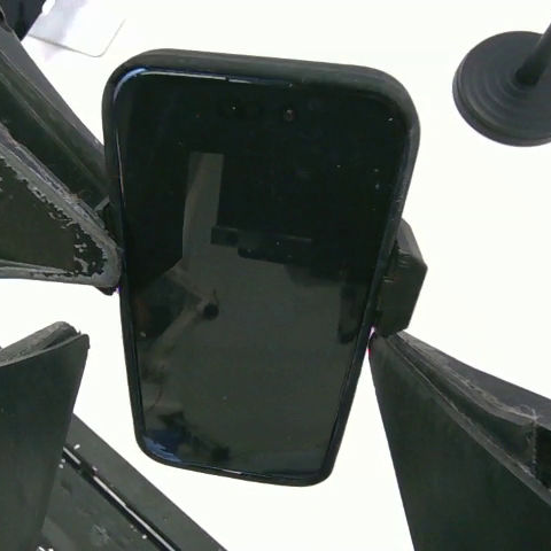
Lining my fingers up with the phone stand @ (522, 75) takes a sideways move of 0.249 m to the right.
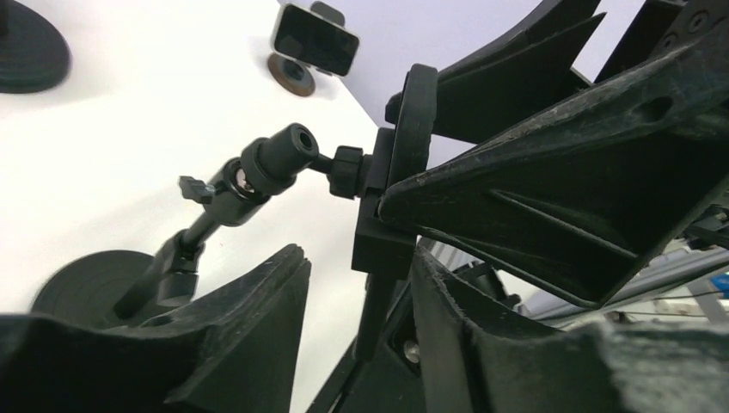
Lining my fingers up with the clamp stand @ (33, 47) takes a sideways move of 0.318 m to the left.
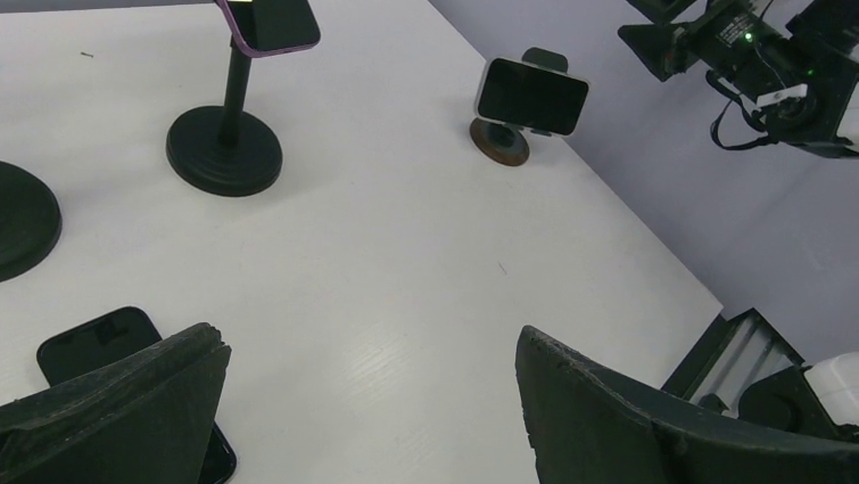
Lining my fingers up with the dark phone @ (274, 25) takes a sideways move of 0.072 m to the left.
